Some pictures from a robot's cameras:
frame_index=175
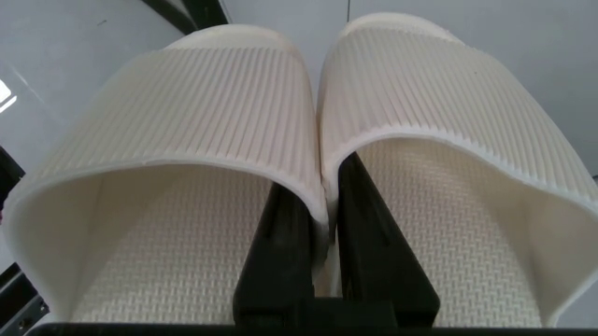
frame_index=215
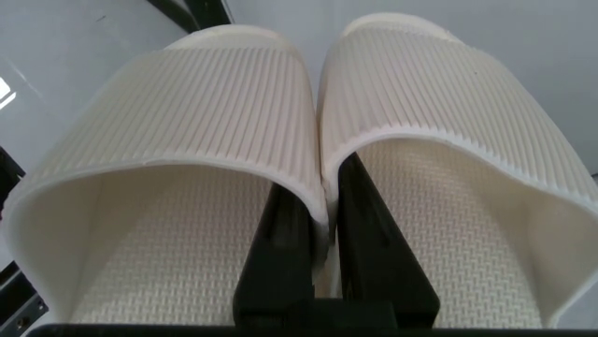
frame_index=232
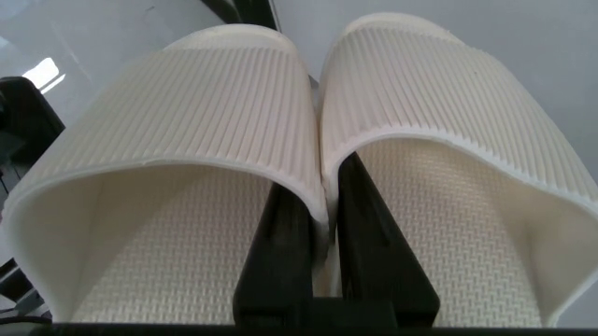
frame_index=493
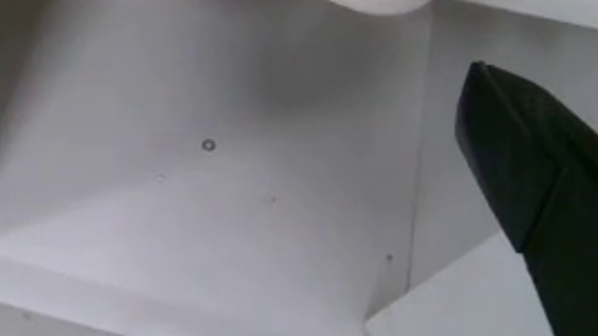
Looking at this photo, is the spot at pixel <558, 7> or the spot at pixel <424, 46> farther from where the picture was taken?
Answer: The spot at pixel <424, 46>
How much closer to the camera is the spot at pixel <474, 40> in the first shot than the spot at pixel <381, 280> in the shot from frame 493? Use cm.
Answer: 12cm
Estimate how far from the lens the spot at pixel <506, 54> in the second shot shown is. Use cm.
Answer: Approx. 38cm
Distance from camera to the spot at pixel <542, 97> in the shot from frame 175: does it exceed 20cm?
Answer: Yes
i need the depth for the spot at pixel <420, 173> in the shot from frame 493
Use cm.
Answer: Approx. 53cm
